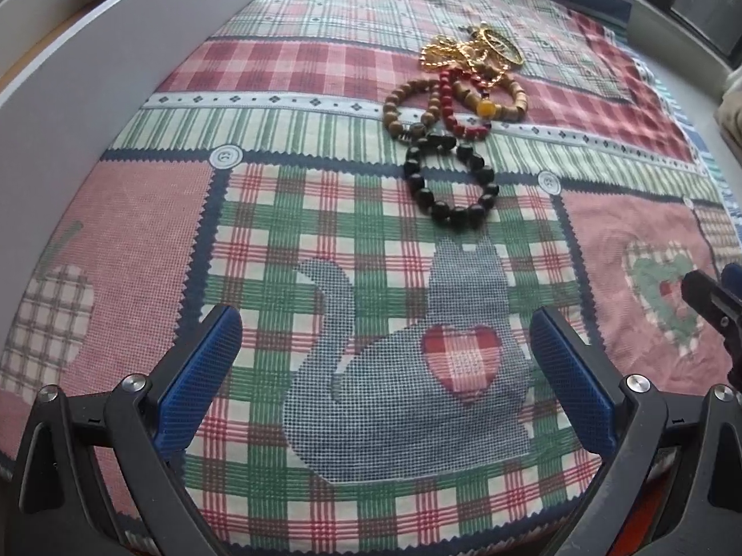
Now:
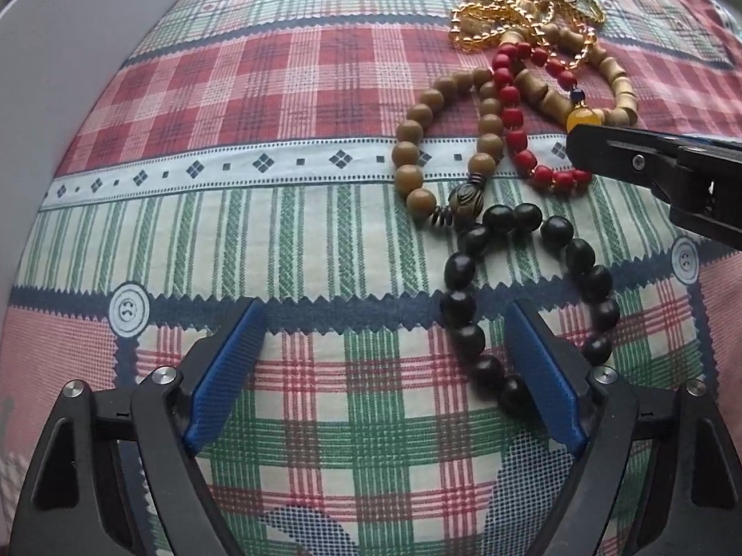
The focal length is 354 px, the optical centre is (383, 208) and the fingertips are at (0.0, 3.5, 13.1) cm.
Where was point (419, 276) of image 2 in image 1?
[393, 158]
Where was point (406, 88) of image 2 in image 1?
[391, 83]
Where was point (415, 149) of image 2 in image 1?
[395, 106]
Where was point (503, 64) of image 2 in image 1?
[445, 76]
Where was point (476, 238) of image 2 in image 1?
[422, 142]
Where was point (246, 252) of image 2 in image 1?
[305, 136]
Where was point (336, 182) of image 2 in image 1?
[353, 116]
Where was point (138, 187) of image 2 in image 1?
[233, 102]
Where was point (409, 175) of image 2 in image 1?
[390, 116]
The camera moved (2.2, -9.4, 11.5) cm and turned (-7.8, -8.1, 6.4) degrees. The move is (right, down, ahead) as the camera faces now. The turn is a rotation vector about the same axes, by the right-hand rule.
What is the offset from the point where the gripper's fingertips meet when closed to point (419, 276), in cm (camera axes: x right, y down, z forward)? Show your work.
In image 1: (393, 158)
Lens distortion: small
With the camera's turn undone = (393, 158) rotated by (7.8, 8.1, -6.4) degrees = (436, 103)
Shift in y = 103 - 276 = -173 px
Pixels from centre = 103 - 208 = -105 px
Depth = (focal length * move down - pixels from centre * move ahead) / shift = (354 * (-9.4) - (-105) * 11.5) / (-173) = (-3327.6 - (-1207.5)) / (-173) = -2120.1 / (-173) = 12.3 cm
Right of the camera = (x - centre x) * depth / focal length = (419 - 383) * 12.3 / 354 = 1.3 cm
Down from the camera = (y - centre y) * depth / focal length = (276 - 208) * 12.3 / 354 = 2.4 cm
Offset = (right, down, depth) - fingertips = (1.3, 2.4, 12.3) - (0.0, 3.5, 13.1) = (1.3, -1.1, -0.8) cm
Is that point where the fingertips would close? maybe
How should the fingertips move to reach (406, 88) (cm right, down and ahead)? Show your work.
In image 1: (391, 83)
Lens distortion: too large to triangulate
Estimated depth: about 15.9 cm
Right of the camera: about 1.1 cm
Down from the camera: about -5.6 cm
Offset = (right, down, depth) - fingertips = (1.1, -5.6, 15.9) - (0.0, 3.5, 13.1) = (1.1, -9.1, 2.8) cm
Is that point where the fingertips would close? no
